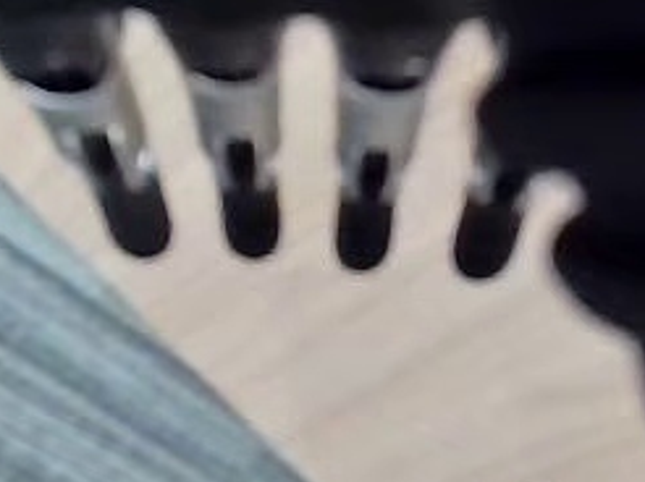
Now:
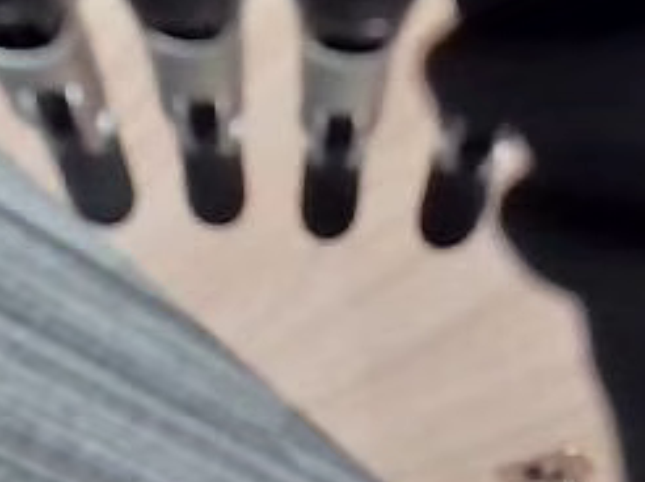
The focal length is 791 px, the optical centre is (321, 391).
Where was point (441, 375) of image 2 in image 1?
[411, 408]
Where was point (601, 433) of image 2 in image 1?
[565, 471]
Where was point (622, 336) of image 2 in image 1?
on the gripper
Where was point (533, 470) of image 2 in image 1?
out of view
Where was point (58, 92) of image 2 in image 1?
moved
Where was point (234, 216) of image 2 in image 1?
moved
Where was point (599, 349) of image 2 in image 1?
on the gripper
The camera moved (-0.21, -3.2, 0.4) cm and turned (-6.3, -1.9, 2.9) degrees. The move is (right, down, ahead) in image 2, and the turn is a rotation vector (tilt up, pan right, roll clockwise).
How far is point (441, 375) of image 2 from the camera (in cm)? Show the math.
Same point in image 1: (411, 408)
Lens distortion: small
With the camera's turn undone = (411, 408) rotated by (6.3, 1.9, -2.9) degrees = (437, 315)
Disparity in y = 315 - 375 = -60 px
Pixels from centre = 315 - 391 = -76 px
Depth = (focal length × move down - pixels from centre × move ahead) / disparity = (791 × (-3.2) - (-76) × 0.4) / (-60) = (-2531.2 - (-30.4)) / (-60) = -2500.8 / (-60) = 41.7 cm
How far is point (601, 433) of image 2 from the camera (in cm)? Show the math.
Same point in image 1: (565, 471)
Lens distortion: small
With the camera's turn undone = (565, 471) rotated by (6.3, 1.9, -2.9) degrees = (595, 371)
Disparity in y = 371 - 433 = -62 px
Pixels from centre = 371 - 391 = -20 px
Depth = (focal length × move down - pixels from centre × move ahead) / disparity = (791 × (-3.2) - (-20) × 0.4) / (-62) = (-2531.2 - (-8)) / (-62) = -2523.2 / (-62) = 40.7 cm
